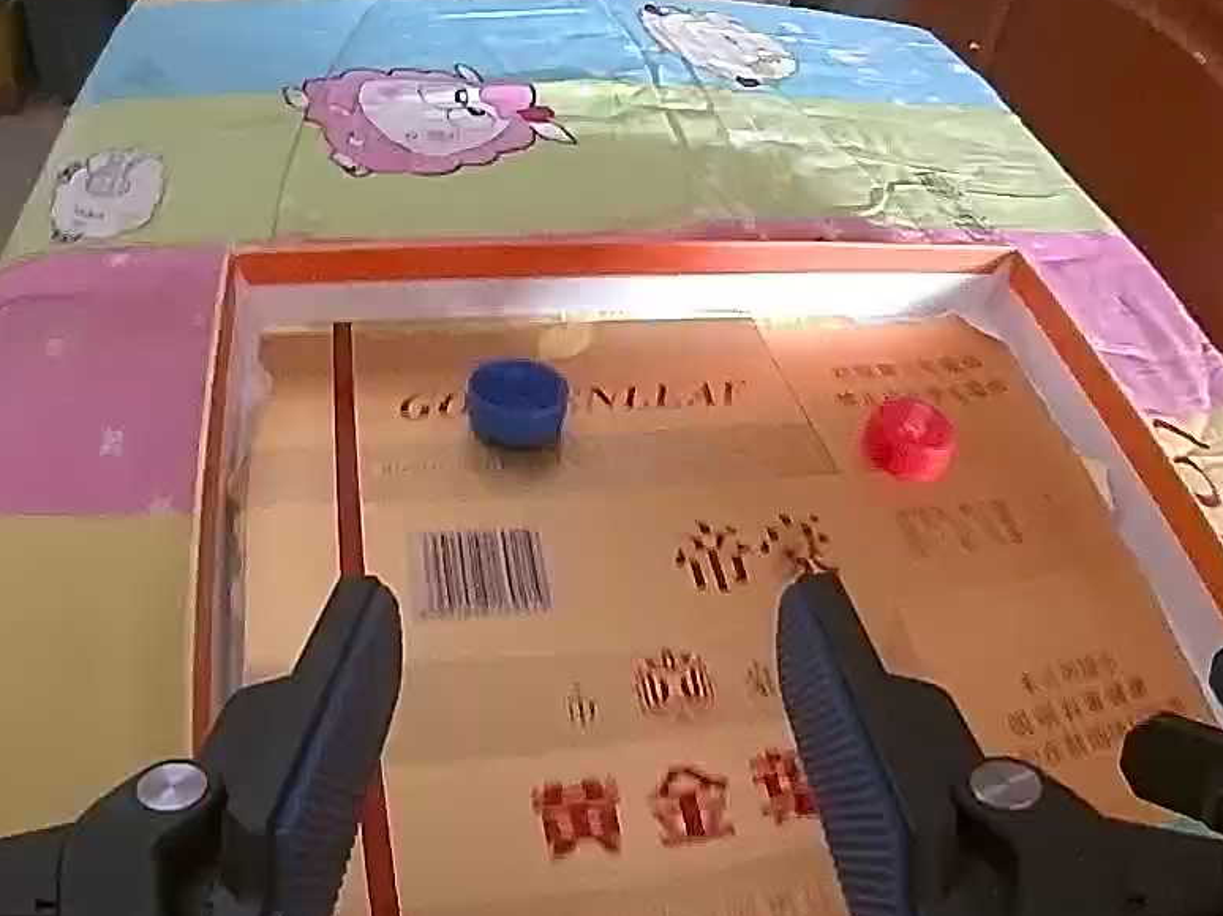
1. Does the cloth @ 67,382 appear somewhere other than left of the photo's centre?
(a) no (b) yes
(a)
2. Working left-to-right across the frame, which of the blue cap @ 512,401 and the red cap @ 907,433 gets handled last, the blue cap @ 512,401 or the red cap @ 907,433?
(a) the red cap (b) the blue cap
(a)
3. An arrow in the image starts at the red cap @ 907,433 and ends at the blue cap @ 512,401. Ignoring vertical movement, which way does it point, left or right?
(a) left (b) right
(a)
